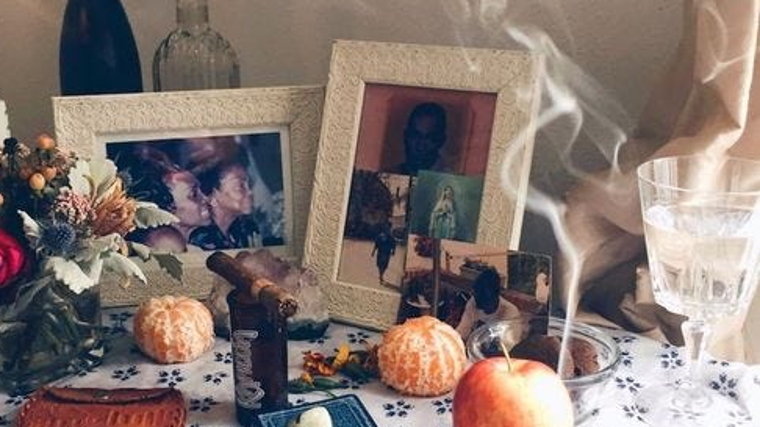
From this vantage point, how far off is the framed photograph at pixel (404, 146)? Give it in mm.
1212 millimetres
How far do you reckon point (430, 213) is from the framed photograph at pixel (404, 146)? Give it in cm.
6.2 centimetres
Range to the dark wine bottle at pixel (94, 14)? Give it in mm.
1302 millimetres
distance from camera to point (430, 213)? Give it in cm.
119.9 centimetres
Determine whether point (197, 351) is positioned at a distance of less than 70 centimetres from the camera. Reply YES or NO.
NO
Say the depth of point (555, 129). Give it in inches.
50.2 inches
